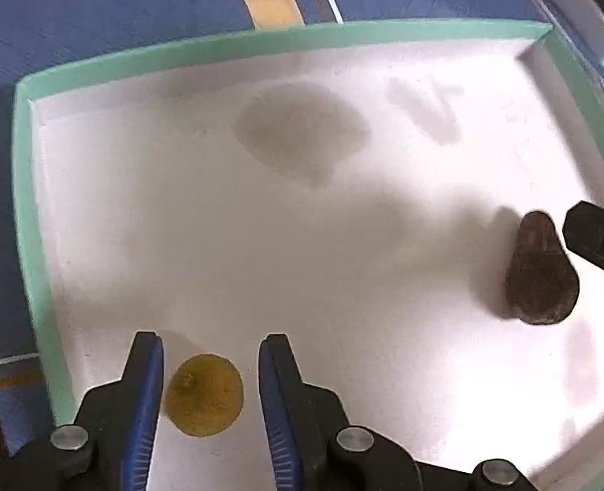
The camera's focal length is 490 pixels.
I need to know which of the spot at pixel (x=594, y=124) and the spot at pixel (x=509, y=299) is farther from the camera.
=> the spot at pixel (x=594, y=124)
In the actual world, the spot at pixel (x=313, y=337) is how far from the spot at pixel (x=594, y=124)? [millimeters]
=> ~209 mm
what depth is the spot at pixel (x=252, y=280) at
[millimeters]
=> ~177 mm
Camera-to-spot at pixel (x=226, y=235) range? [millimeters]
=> ~178 mm
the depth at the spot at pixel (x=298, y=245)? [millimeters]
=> ~186 mm
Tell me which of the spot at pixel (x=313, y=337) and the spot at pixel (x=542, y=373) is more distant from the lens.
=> the spot at pixel (x=542, y=373)
